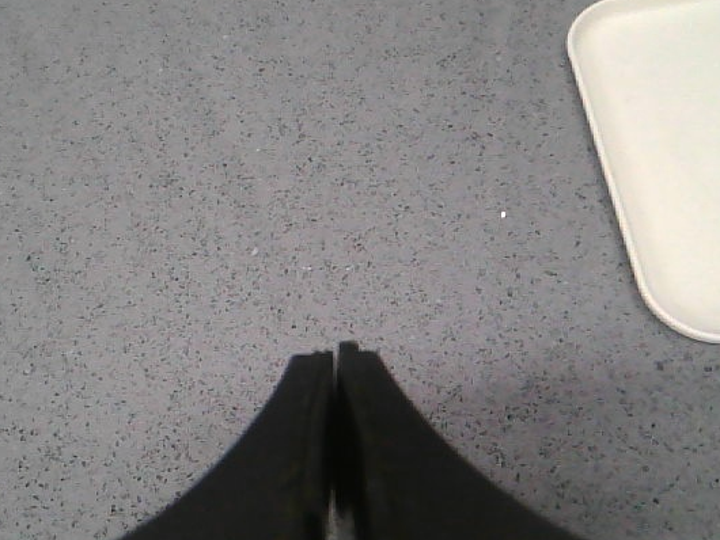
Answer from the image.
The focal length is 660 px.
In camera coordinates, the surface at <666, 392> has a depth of 32.1 cm.
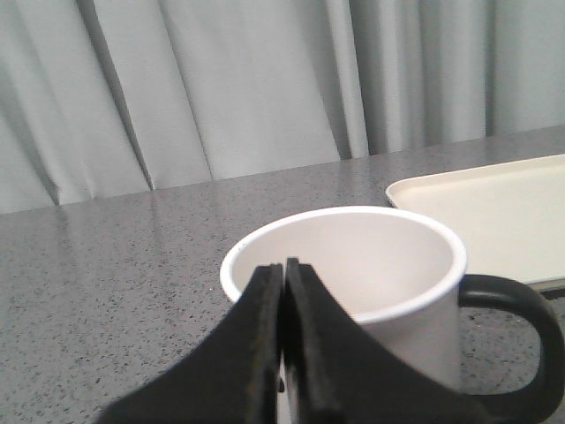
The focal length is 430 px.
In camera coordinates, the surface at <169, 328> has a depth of 29.8 cm.
